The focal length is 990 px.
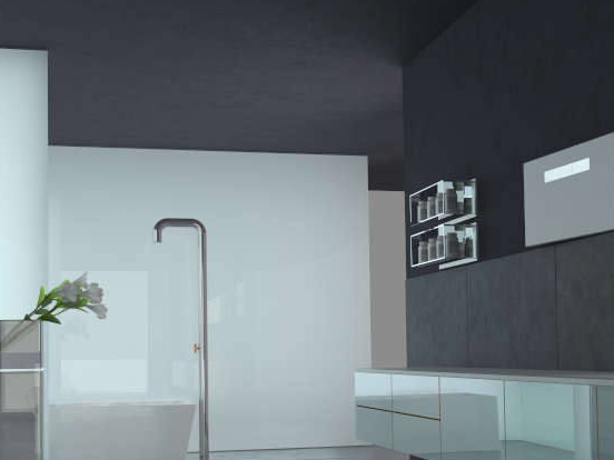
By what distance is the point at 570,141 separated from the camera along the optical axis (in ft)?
19.7

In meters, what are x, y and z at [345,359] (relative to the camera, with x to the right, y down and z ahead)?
(0.49, 1.67, 12.59)

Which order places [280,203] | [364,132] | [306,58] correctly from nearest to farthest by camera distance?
[306,58], [364,132], [280,203]

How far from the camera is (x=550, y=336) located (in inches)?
241

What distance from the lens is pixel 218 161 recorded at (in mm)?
12531

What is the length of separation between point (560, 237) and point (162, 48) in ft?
13.2

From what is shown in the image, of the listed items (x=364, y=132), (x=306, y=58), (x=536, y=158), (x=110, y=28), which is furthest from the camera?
(x=364, y=132)

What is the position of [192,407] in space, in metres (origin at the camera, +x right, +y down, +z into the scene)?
(-1.28, 1.98, 10.90)

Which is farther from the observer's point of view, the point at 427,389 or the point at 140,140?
the point at 140,140

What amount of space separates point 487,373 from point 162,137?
284 inches

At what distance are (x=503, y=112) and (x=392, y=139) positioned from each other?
5.16 metres

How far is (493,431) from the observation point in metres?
5.18

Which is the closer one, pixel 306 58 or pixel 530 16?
pixel 530 16

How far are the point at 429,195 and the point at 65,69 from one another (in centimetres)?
351

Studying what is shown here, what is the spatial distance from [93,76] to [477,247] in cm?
404

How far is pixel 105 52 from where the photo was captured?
852cm

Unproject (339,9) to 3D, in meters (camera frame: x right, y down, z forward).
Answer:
(0.25, -1.65, 7.56)

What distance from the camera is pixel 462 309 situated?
24.7 feet

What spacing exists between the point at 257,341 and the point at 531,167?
6700 millimetres

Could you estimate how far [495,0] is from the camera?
23.4 feet

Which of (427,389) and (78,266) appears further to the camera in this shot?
(78,266)

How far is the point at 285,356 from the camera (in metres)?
12.4

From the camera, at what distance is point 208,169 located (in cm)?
1249
